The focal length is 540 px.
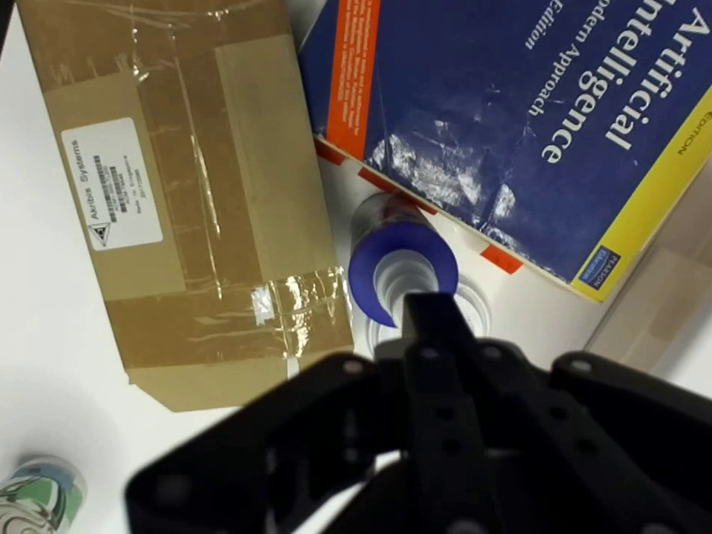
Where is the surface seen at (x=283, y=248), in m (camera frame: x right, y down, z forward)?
(-0.044, -0.011, 0.327)

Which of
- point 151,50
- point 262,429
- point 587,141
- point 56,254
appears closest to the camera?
point 262,429

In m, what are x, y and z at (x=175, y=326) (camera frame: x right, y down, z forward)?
(-0.116, 0.038, 0.343)

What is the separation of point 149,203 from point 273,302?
0.096 m

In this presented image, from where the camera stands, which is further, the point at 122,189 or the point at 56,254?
the point at 56,254

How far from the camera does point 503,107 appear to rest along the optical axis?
0.327 metres

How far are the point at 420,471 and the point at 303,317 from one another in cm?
25.9

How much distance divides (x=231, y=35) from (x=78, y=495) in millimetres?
355

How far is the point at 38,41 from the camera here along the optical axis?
30.6 centimetres

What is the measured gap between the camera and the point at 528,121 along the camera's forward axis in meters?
0.329

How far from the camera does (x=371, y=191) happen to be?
363 mm

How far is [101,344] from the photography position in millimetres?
394

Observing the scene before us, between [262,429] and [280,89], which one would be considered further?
[280,89]

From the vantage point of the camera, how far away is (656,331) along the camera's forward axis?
1.076 feet

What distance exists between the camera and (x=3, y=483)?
381 millimetres

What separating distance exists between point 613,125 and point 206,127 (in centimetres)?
24.0

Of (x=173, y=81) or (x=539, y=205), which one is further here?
(x=539, y=205)

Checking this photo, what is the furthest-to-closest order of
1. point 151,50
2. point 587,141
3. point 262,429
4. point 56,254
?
1. point 56,254
2. point 587,141
3. point 151,50
4. point 262,429

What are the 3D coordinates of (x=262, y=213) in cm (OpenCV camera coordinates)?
(-5.6, -3.2, 32.2)

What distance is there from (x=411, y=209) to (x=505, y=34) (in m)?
0.115

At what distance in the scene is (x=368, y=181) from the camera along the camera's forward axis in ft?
1.184

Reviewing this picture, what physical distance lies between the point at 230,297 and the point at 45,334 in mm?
166

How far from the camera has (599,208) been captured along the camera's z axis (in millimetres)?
342
